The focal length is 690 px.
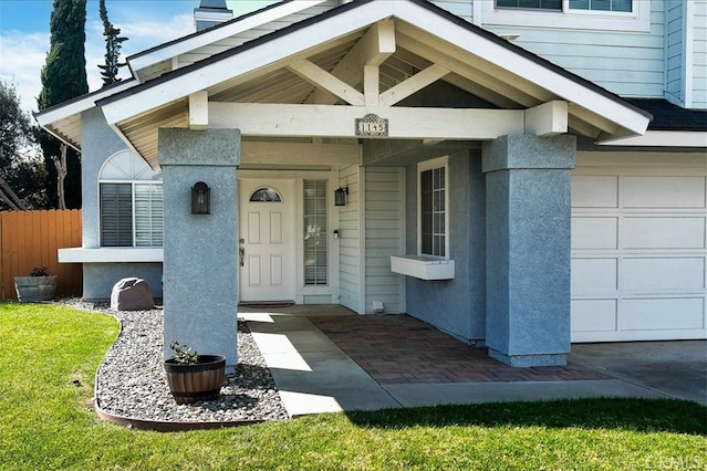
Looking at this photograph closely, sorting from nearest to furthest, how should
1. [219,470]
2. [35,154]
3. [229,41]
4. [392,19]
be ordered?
1. [219,470]
2. [392,19]
3. [229,41]
4. [35,154]

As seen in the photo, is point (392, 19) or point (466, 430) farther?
point (392, 19)

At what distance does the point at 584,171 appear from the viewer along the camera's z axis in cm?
881

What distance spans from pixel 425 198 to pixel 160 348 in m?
4.44

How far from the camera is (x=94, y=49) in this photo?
26.6 m

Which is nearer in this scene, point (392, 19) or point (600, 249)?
point (392, 19)

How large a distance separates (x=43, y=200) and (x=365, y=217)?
1519 centimetres

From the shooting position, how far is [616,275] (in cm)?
896

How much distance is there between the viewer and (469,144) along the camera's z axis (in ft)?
26.9

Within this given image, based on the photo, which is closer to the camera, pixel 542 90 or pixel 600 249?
pixel 542 90

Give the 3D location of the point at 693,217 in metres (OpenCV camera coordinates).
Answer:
(4.49, -0.24, 9.14)

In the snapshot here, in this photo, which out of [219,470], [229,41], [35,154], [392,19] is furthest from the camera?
[35,154]

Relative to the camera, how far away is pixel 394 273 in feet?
37.8

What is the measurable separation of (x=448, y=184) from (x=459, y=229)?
71 centimetres

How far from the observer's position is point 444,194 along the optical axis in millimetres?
9533

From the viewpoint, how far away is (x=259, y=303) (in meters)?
12.7

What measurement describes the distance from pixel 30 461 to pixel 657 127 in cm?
712

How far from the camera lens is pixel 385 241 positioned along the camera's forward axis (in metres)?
11.5

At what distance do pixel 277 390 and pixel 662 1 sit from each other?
751 centimetres

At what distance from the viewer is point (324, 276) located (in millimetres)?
12827

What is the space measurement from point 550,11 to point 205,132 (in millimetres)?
5297

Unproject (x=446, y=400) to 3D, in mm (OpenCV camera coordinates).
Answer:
(814, 1449, 6054)

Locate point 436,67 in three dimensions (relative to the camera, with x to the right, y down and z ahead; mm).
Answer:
(843, -1703, 7025)
